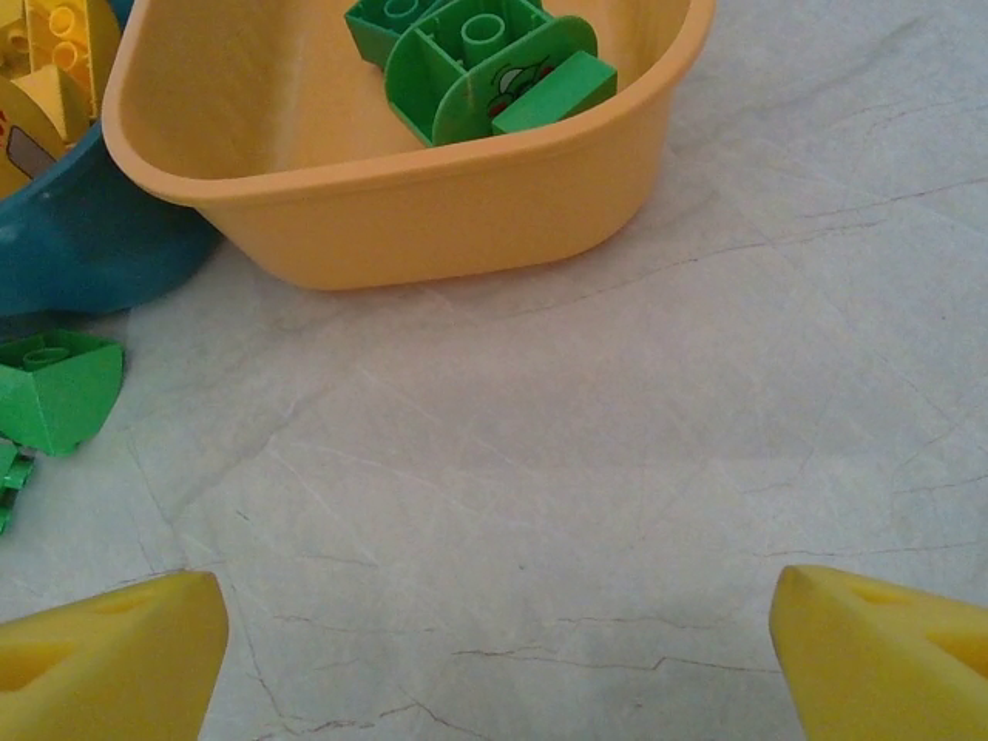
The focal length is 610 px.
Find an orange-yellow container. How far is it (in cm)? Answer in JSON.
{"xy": [249, 115], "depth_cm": 22.6}
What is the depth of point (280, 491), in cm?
18.3
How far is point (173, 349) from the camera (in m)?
0.216
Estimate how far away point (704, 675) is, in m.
0.139
